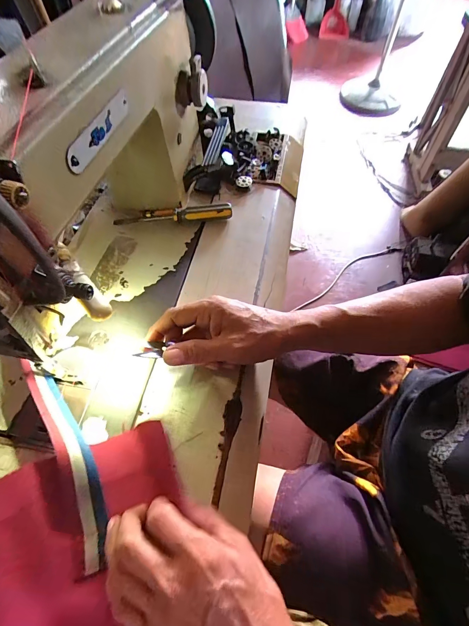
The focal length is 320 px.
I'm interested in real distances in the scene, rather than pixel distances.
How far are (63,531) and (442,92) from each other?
2131mm

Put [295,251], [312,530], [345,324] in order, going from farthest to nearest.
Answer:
[295,251], [312,530], [345,324]

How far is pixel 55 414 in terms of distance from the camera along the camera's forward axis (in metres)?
0.292

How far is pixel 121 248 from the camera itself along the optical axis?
43.7cm

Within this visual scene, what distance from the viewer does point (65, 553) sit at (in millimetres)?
251

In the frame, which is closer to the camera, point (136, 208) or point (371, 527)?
point (371, 527)

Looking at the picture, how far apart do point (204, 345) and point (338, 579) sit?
287 mm

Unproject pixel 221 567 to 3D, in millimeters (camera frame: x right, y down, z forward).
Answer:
(-9, 169, 210)

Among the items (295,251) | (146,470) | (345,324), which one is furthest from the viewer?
(295,251)

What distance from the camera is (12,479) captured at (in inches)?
10.93

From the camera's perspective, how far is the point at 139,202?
469 mm

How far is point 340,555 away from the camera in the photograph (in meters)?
0.338

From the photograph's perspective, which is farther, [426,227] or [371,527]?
[426,227]

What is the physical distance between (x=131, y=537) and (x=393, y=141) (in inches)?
101.43

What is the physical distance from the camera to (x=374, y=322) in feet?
1.073

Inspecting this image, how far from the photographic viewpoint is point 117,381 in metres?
0.335

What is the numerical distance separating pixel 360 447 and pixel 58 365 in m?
0.403

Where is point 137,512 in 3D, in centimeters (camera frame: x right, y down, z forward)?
(-7.6, 15.6, 24.8)

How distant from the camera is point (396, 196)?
1784mm

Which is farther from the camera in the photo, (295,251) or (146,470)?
(295,251)

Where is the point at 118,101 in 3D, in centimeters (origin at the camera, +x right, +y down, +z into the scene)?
(-10.3, -18.8, 28.1)

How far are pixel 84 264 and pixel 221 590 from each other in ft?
1.270

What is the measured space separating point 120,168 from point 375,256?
1.304 m
